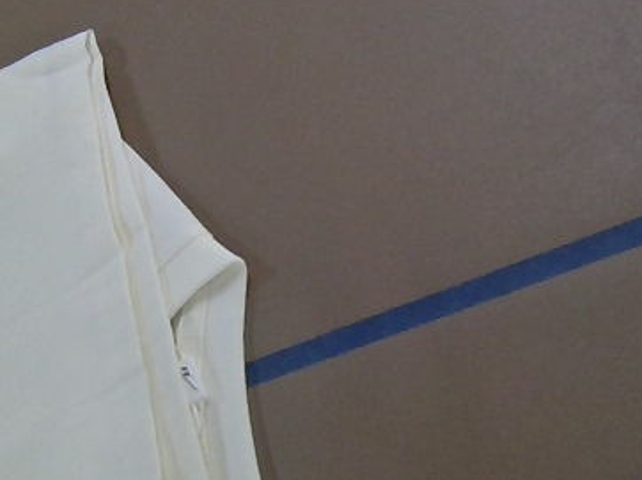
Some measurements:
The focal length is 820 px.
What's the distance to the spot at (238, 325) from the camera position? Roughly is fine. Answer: About 32 cm
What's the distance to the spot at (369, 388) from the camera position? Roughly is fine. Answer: About 29 cm
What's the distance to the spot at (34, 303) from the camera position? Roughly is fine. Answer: About 36 cm
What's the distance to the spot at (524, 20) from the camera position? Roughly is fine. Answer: About 33 cm
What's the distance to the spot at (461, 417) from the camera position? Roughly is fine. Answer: About 27 cm
